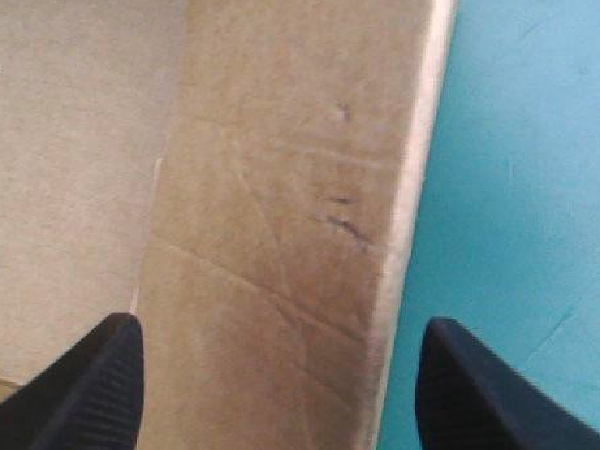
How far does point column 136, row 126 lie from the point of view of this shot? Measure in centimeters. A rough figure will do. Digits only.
24

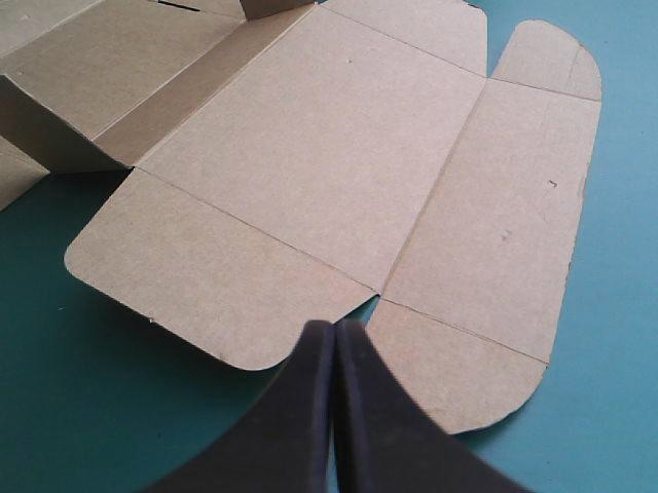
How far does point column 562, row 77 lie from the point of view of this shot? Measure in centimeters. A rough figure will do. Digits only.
48

